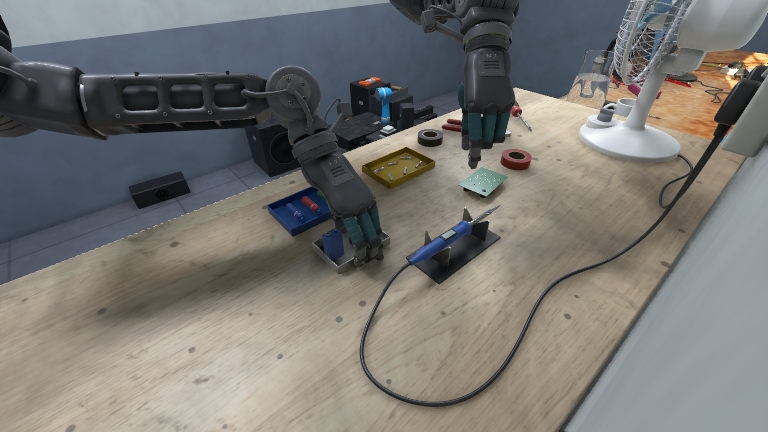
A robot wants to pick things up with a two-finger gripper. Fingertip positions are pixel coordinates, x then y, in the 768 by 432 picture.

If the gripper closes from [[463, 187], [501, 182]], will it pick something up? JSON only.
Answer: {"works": false, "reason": "too_narrow"}

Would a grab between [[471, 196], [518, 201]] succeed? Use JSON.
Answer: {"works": false, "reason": "slips"}

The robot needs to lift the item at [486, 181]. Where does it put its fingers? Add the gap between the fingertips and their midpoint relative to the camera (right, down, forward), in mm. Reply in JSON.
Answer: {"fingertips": [[460, 179], [500, 195]], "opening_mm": 88, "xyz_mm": [189, -56, 672]}

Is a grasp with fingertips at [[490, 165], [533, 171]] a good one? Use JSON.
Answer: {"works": false, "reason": "slips"}

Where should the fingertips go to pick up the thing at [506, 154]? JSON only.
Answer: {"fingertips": [[496, 158], [534, 165]]}

